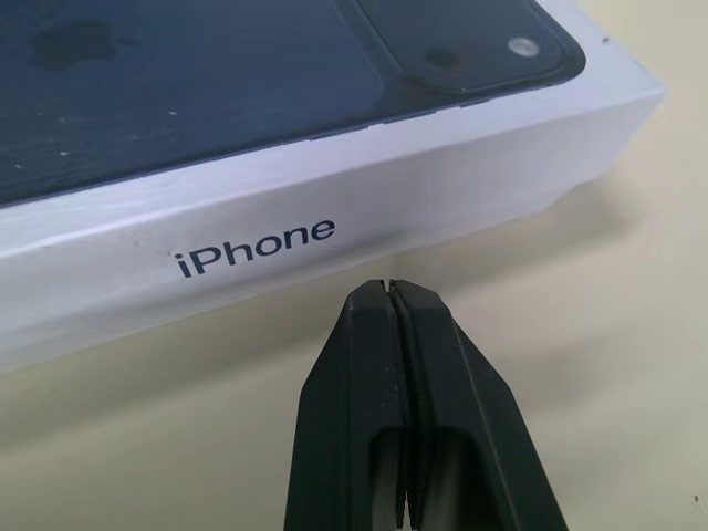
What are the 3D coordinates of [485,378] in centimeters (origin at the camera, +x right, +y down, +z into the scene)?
(2.1, 1.7, 6.6)

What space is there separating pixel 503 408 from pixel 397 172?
45 mm

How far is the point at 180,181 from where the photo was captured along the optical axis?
0.074 meters

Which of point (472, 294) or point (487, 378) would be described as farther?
point (472, 294)

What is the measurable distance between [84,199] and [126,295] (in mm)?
25

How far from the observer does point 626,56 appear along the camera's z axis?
0.099 metres

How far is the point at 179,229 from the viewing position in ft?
0.246

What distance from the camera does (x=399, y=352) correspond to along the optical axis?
7.0 cm

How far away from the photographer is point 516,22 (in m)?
0.103

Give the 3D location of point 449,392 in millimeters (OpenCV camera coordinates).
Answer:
(14, 18, 61)

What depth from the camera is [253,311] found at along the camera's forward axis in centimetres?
10.4

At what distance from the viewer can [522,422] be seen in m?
0.062

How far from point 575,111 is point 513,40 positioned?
26 mm

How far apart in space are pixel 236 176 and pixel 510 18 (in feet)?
0.254

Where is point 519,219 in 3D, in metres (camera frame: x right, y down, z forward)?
(0.052, -0.014, 0.132)

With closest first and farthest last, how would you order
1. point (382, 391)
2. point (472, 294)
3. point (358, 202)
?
point (382, 391)
point (358, 202)
point (472, 294)

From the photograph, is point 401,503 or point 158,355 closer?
point 401,503

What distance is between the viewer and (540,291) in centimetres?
12.4

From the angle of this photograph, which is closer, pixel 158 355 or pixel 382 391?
pixel 382 391

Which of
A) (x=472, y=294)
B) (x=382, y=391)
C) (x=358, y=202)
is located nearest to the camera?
(x=382, y=391)

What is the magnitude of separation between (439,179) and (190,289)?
5.8 centimetres

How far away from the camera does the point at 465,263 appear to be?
123mm

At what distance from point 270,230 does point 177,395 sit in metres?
0.045
